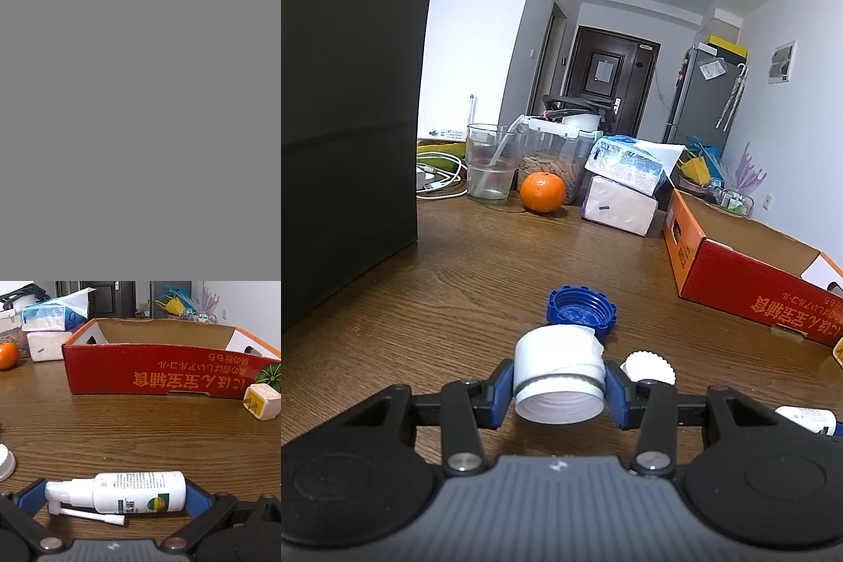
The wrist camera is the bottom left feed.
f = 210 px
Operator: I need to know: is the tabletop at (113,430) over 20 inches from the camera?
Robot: No.
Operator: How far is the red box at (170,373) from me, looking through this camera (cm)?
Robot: 25.5 centimetres.
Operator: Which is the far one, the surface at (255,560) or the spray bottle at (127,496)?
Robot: The spray bottle at (127,496).
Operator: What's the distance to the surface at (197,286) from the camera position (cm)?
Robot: 213.9 centimetres.
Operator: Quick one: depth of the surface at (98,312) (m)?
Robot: 4.036 metres.
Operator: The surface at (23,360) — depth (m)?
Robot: 0.407 metres.
